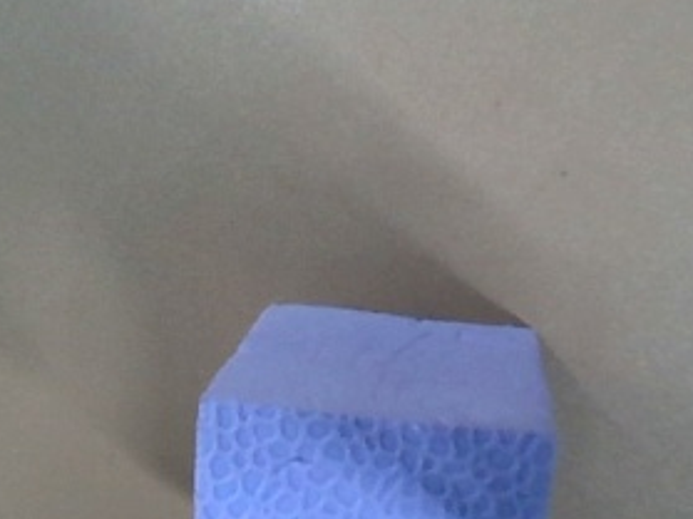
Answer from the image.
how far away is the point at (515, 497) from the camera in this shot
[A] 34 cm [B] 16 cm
B

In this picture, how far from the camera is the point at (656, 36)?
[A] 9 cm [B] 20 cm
B

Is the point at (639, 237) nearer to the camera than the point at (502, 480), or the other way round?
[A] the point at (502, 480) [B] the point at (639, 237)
A

